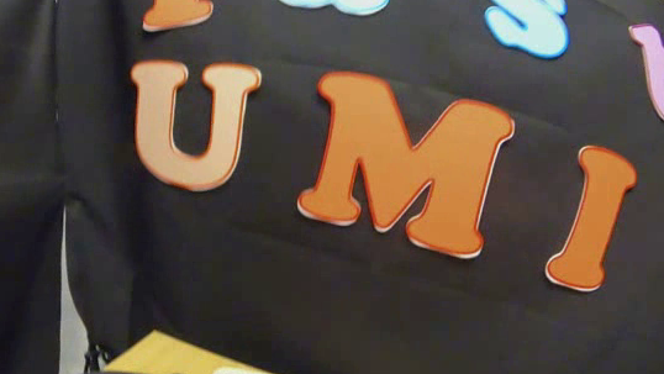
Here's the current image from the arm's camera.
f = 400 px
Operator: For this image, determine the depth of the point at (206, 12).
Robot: about 80.2 centimetres
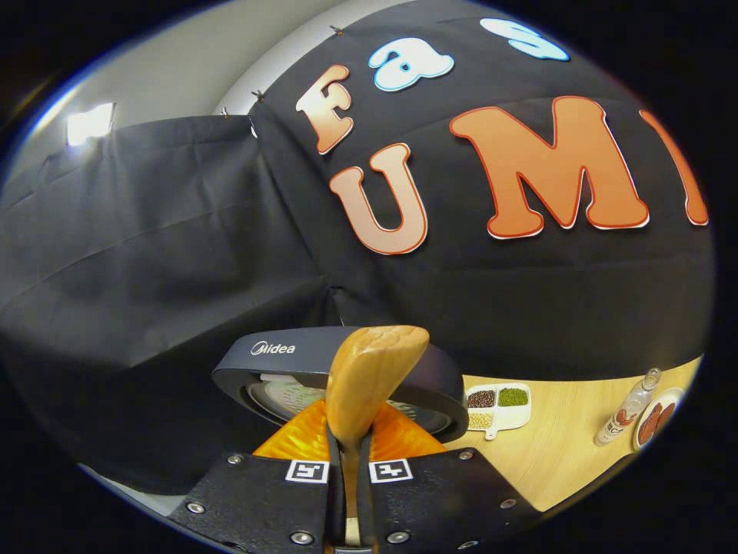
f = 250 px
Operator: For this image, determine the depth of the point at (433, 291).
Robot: about 63.1 centimetres
